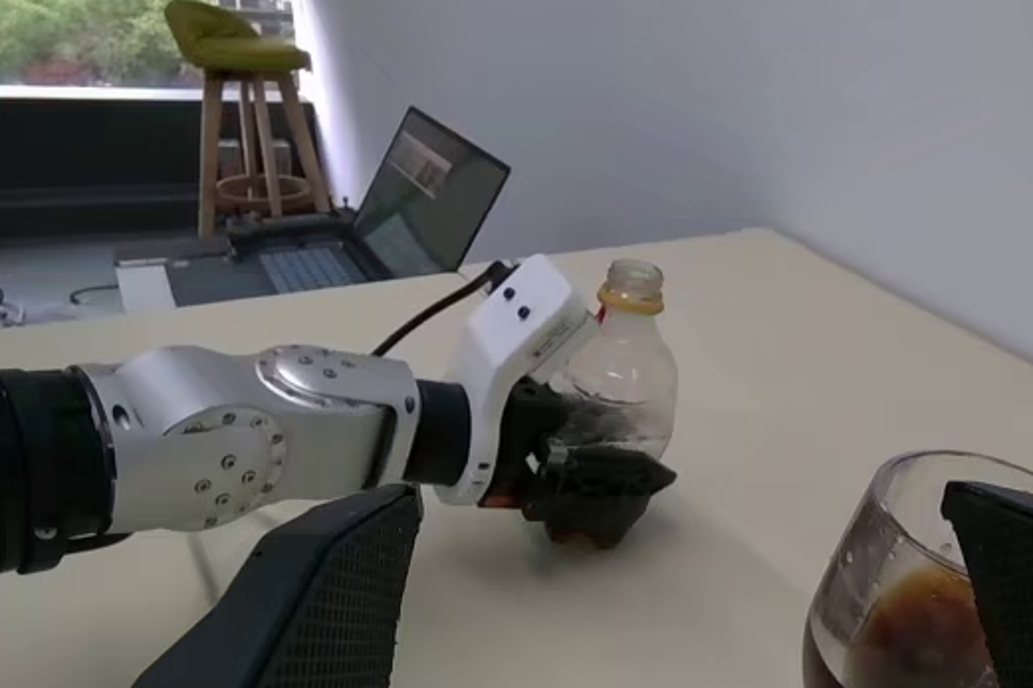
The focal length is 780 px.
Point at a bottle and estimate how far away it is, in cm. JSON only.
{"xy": [621, 373], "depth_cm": 39.4}
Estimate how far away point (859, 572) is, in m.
0.198
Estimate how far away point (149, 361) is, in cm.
27.7
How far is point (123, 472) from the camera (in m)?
0.260
